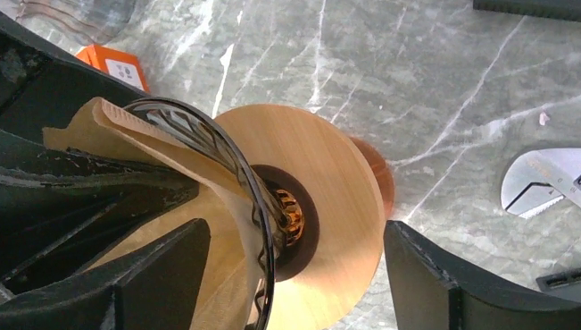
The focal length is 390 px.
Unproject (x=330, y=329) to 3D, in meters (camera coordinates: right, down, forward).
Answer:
(0.036, 0.149, 0.343)

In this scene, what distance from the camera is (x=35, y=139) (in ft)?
0.59

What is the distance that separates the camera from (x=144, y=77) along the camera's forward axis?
40.2 centimetres

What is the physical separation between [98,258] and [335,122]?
21.6cm

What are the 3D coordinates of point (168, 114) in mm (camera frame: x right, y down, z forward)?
(-42, -18, 138)

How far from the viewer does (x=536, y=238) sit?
269 mm

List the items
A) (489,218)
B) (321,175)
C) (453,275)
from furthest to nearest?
(489,218)
(321,175)
(453,275)

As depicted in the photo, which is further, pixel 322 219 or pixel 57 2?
pixel 57 2

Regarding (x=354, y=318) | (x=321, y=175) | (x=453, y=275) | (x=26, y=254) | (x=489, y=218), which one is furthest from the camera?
(x=354, y=318)

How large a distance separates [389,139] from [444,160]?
0.04 meters

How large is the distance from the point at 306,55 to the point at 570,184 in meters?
0.22

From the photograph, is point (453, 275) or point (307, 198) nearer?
point (453, 275)

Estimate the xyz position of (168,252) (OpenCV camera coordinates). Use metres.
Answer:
(-0.034, 0.025, 0.110)

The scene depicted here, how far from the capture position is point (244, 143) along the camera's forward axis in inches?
7.81

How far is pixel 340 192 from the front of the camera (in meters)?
0.18

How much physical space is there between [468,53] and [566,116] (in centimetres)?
8.0

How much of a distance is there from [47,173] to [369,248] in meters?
0.13

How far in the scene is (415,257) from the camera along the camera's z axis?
0.10 m

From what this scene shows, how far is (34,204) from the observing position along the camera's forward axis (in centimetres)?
13.0

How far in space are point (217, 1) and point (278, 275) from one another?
0.27 meters

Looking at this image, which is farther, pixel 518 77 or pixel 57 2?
pixel 57 2

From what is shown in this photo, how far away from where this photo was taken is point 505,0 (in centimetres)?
24.4

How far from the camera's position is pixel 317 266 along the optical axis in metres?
0.19
